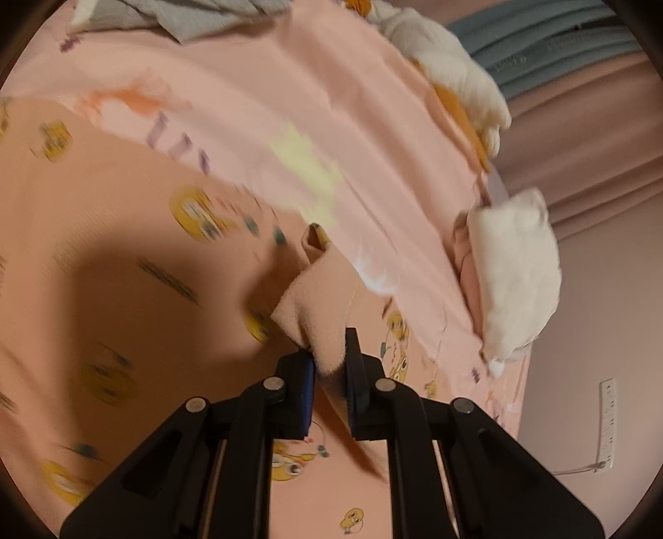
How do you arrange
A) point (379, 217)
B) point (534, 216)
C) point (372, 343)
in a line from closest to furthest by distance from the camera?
point (372, 343)
point (379, 217)
point (534, 216)

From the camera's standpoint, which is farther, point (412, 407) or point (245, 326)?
point (245, 326)

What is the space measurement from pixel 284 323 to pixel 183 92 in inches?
6.68

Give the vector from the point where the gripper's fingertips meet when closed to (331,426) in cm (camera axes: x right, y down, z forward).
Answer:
(-0.1, 5.9, 0.3)

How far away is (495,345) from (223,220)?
402mm

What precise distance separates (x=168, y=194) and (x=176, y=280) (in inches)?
1.82

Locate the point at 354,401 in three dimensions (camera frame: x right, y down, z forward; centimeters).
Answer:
(0.7, 4.1, 7.3)

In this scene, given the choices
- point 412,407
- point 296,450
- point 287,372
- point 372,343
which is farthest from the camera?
point 372,343

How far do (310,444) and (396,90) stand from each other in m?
0.37

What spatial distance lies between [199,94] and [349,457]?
0.884 ft

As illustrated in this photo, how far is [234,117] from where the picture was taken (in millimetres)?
149

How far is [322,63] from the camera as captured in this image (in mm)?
224

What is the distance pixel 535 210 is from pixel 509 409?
1.537 ft

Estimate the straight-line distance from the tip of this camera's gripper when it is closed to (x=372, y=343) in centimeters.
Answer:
5.2

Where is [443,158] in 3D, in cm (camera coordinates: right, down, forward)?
(15.3, -15.6, 30.6)

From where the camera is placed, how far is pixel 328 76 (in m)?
0.23

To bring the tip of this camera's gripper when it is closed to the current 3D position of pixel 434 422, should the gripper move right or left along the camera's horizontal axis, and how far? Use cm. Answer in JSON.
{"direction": "right", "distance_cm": 3.1}

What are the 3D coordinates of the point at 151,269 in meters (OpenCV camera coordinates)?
(-0.082, -0.001, 0.094)

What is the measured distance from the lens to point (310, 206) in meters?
0.18

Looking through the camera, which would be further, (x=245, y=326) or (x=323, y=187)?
(x=323, y=187)

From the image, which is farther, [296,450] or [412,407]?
[296,450]

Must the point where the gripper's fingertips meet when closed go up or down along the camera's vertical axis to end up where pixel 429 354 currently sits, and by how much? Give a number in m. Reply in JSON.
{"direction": "down", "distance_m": 0.049}

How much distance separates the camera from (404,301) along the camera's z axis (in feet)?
0.74

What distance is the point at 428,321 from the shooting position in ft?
0.82

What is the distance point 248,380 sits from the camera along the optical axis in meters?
0.11

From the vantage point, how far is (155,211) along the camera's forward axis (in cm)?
10.1

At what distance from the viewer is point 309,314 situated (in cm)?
10.7
